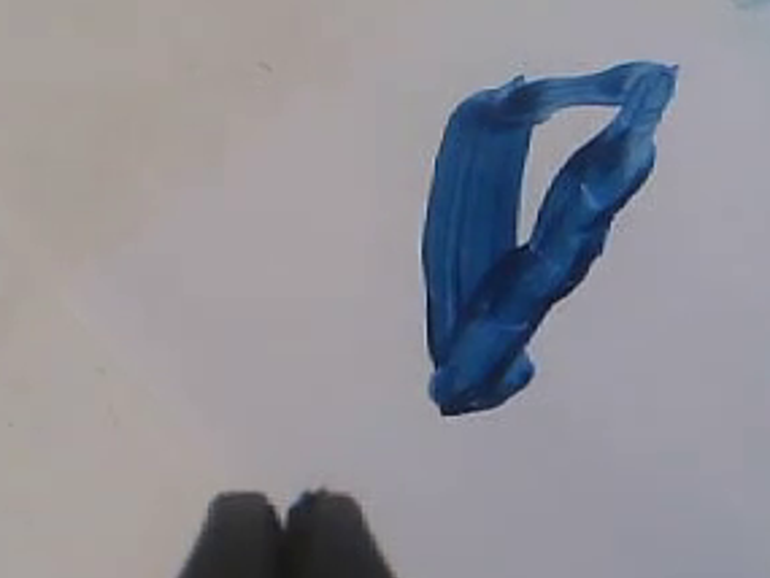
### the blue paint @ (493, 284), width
5.5 centimeters

